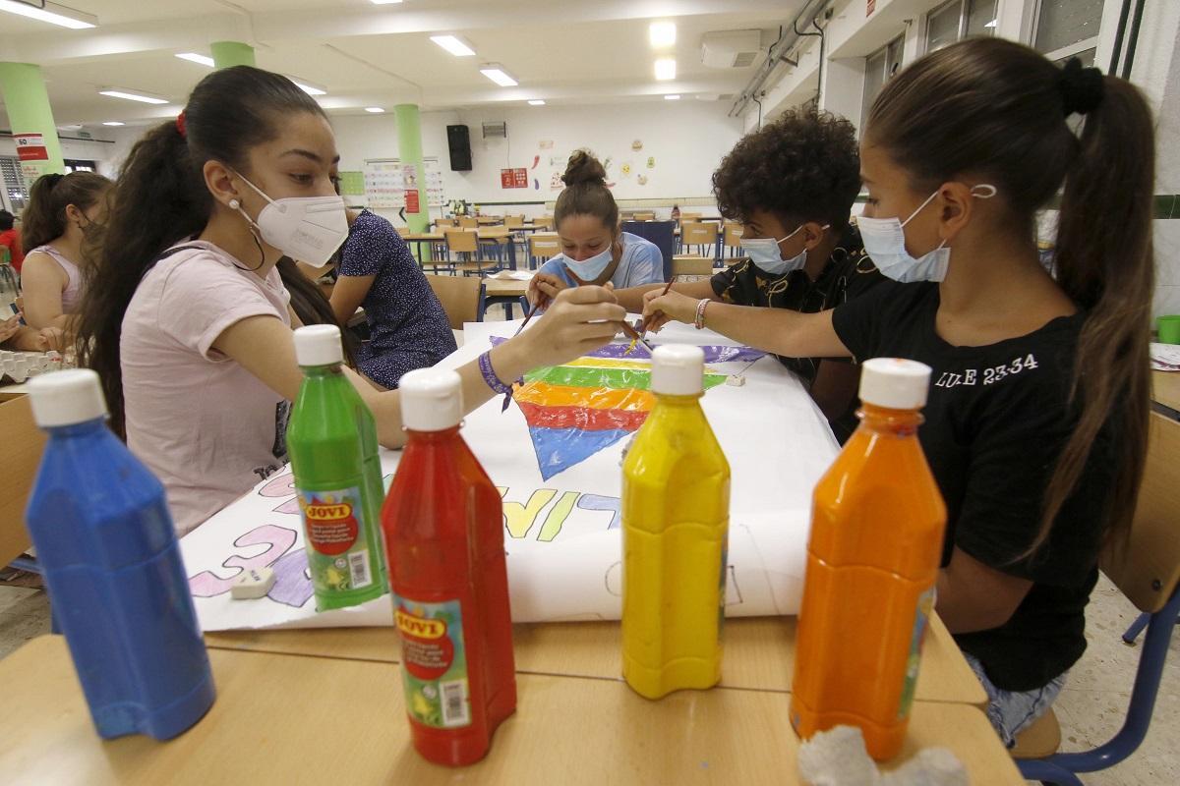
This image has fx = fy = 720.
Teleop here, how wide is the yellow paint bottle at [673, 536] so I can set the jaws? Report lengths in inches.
Around 2.2 inches
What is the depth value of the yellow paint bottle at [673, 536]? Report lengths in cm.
Around 39.5 centimetres
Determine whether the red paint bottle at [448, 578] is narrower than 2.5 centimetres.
No
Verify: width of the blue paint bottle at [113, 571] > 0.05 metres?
Yes
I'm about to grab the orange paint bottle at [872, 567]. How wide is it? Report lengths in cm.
Around 6.5 centimetres
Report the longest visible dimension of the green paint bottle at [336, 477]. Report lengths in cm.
Around 18.2 centimetres
